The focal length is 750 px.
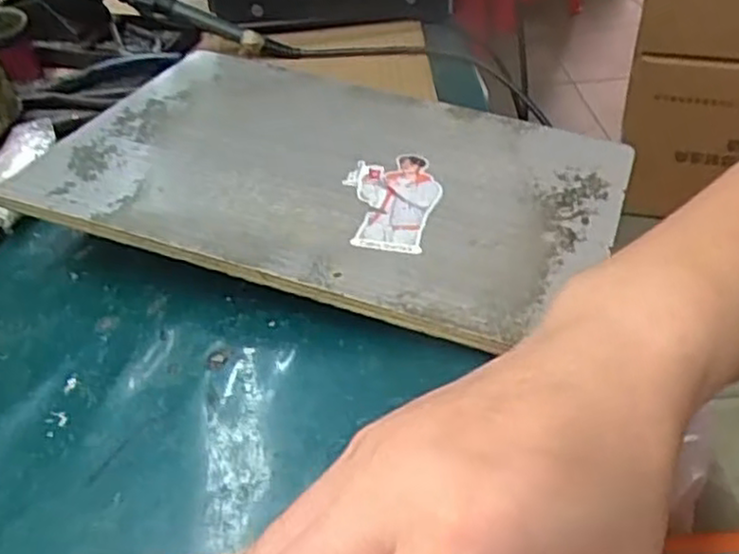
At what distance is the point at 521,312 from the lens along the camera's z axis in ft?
1.092

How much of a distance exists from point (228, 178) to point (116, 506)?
0.183 m

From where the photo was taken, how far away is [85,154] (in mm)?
418

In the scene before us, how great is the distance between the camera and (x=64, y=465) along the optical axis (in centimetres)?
30.5

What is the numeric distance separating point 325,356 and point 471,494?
0.179 meters

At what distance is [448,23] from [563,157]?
0.728 feet

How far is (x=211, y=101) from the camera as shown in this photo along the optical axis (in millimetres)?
471

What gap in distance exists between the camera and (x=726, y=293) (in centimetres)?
21.8

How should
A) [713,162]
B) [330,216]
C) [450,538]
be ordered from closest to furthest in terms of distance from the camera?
[450,538] < [330,216] < [713,162]

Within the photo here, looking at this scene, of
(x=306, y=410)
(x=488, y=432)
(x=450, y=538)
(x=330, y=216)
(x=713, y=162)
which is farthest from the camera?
(x=713, y=162)

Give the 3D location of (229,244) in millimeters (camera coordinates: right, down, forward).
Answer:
(-66, -15, 360)

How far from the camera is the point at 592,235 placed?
0.381m

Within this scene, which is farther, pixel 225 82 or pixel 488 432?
pixel 225 82

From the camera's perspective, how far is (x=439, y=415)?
0.191m

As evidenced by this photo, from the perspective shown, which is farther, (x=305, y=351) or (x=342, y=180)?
(x=342, y=180)

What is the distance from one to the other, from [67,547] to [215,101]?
284 millimetres

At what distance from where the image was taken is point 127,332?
1.188 feet

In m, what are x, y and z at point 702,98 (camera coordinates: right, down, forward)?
(0.655, -0.352, 1.460)

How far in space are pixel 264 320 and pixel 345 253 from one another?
50mm

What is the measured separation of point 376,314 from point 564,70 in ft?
7.214

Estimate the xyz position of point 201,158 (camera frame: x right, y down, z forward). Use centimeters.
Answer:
(-9.2, -6.5, 42.0)

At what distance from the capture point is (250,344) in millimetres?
347
